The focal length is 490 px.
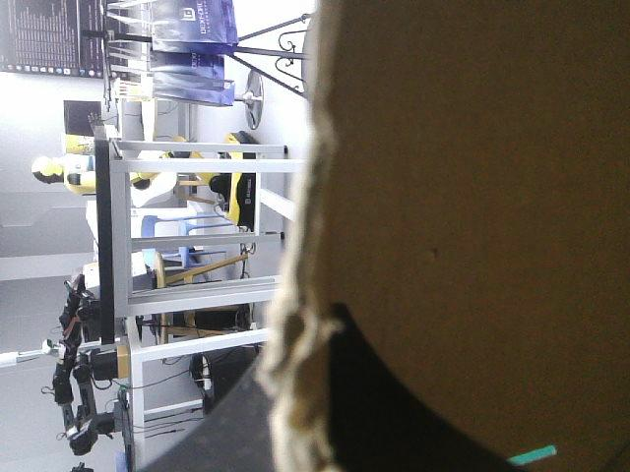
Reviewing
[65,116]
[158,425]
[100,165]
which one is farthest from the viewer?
[65,116]

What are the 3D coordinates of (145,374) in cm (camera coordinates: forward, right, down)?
(218.0, -73.7, 72.2)

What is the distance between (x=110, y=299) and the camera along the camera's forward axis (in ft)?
6.143

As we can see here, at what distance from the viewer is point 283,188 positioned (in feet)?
10.571

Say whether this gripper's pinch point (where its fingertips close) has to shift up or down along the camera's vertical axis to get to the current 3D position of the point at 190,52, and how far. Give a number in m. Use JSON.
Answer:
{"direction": "up", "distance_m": 0.781}

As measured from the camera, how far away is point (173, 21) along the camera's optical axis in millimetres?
2177

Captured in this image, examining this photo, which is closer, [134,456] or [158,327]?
[134,456]

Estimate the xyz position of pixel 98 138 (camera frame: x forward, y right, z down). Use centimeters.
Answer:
(181.9, -78.7, -27.5)

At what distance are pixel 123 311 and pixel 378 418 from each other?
6.863 feet

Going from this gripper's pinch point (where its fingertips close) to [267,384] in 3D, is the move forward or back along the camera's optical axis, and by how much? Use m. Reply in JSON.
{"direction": "back", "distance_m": 0.039}

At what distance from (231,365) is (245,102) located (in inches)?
79.89

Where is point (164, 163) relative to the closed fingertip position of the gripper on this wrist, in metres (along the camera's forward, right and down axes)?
(1.783, -0.572, -0.221)

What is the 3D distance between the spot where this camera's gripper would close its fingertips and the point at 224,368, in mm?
2392

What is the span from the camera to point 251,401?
76 mm

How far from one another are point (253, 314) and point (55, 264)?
247.6cm

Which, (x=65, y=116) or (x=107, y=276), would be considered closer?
(x=107, y=276)

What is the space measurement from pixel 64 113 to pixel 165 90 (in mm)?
2843

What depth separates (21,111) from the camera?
4646 millimetres

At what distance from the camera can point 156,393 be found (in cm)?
256.7

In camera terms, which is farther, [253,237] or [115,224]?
[253,237]

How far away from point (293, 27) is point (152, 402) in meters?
2.141

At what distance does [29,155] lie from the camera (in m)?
4.678

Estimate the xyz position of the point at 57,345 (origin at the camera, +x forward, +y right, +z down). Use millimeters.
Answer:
(2007, -1034, 546)

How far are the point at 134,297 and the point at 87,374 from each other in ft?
1.142

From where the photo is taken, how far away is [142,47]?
232.7 cm

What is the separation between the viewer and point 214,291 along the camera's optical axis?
2.360m

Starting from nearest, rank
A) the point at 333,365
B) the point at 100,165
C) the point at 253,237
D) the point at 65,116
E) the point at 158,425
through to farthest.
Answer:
the point at 333,365 → the point at 100,165 → the point at 158,425 → the point at 253,237 → the point at 65,116
